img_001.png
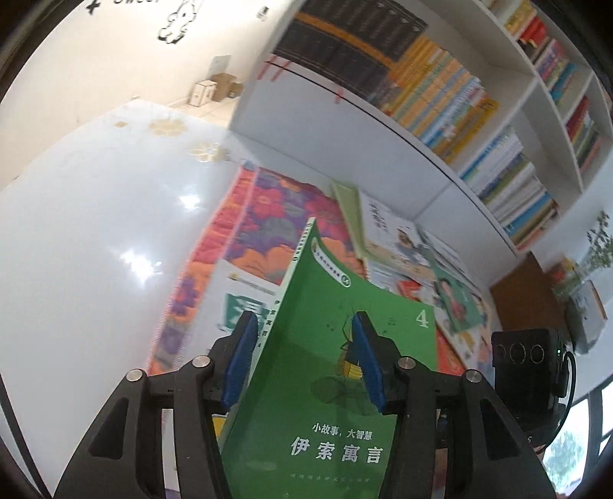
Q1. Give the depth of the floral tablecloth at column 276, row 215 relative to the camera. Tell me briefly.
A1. Somewhere near 31.8 centimeters.

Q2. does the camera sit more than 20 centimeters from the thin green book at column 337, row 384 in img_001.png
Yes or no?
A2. no

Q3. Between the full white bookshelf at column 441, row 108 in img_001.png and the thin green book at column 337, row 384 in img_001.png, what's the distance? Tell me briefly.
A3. Close to 56.0 centimeters.

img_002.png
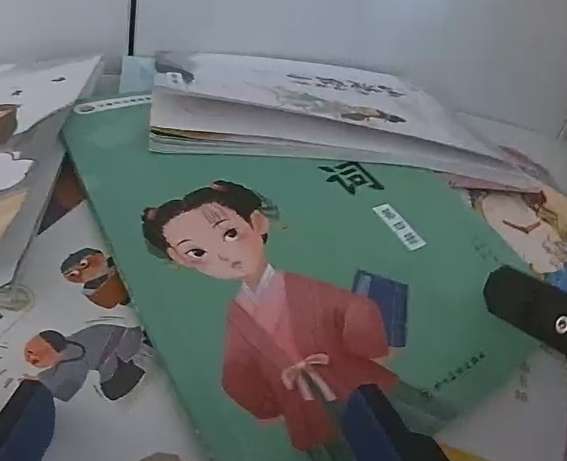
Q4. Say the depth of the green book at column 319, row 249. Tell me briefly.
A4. Approximately 17.3 centimeters.

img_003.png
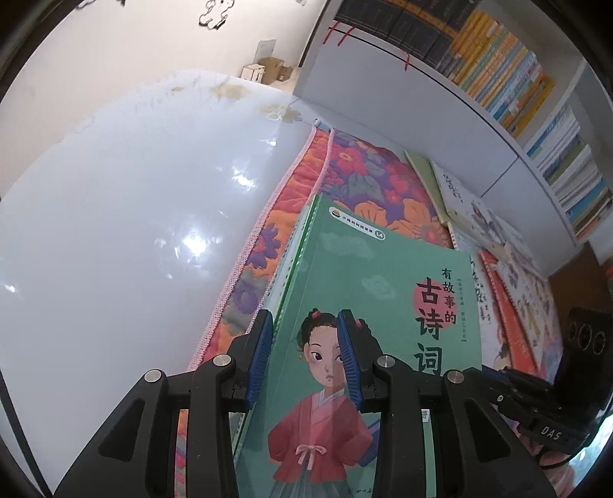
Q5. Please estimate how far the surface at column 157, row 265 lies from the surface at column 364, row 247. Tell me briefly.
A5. Roughly 15.8 centimeters in a straight line.

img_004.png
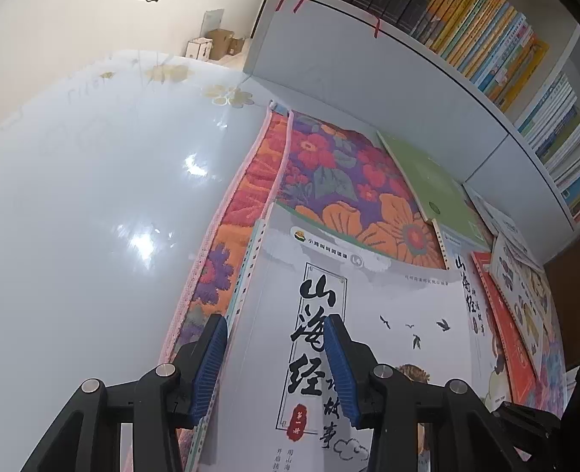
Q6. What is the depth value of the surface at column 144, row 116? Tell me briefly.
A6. 23.6 centimeters from the camera.

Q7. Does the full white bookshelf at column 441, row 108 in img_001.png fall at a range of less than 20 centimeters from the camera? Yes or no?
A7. no

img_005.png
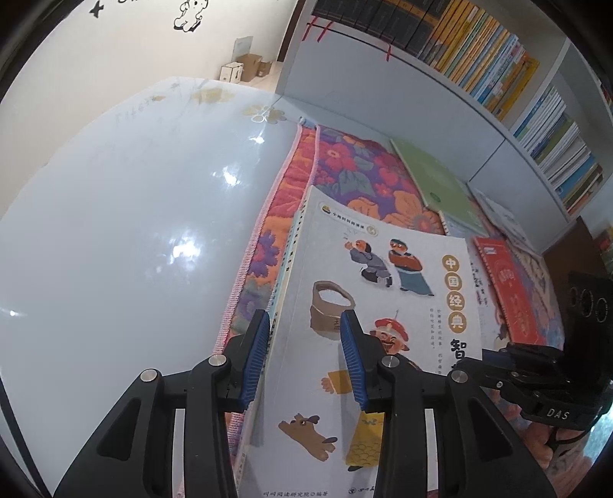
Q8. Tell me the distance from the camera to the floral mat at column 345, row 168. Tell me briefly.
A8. Close to 27.3 centimeters.

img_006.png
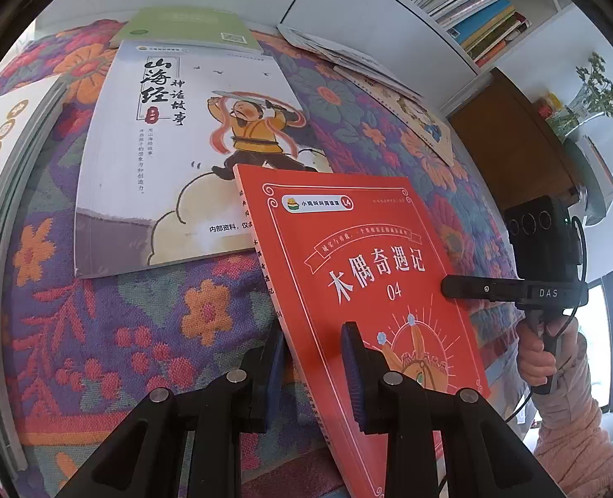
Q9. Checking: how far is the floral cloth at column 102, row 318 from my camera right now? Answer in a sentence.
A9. Its depth is about 7.8 centimeters.

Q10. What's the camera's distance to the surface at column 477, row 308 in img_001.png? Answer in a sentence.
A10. I'd estimate 46.4 centimeters.

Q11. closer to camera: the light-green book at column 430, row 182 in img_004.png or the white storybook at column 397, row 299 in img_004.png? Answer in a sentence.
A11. I'd say the white storybook.

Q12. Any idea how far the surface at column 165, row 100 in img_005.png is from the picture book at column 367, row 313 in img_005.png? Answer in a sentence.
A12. I get 44.3 centimeters.

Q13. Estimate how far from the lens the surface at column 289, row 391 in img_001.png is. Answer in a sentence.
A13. That's 11.5 centimeters.

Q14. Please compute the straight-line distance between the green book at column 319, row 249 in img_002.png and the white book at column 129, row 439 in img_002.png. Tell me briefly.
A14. About 9.8 centimeters, straight-line.

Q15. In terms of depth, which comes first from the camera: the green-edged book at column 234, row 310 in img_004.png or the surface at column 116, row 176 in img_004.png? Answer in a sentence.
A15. The green-edged book at column 234, row 310 in img_004.png is closer.

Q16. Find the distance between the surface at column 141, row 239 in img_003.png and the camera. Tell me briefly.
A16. Roughly 15.5 centimeters from the viewpoint.

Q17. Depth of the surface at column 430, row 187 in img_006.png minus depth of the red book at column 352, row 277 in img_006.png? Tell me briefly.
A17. 12.5 centimeters farther.

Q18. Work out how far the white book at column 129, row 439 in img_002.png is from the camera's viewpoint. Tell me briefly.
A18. Looks like 11.0 centimeters.

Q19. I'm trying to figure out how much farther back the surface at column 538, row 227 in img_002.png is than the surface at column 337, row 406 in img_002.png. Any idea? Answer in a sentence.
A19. The surface at column 538, row 227 in img_002.png is 12.2 centimeters farther back.

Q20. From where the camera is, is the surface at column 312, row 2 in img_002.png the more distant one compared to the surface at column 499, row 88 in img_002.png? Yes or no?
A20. no

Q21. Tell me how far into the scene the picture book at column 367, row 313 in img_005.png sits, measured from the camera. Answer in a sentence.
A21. Its depth is about 14.8 centimeters.

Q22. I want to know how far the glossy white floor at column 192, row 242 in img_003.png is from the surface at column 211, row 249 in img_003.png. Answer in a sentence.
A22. The distance is about 1.7 centimeters.

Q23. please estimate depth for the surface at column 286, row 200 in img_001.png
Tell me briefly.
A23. Somewhere near 34.7 centimeters.

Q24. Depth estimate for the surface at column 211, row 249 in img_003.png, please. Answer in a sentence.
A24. That's 17.1 centimeters.

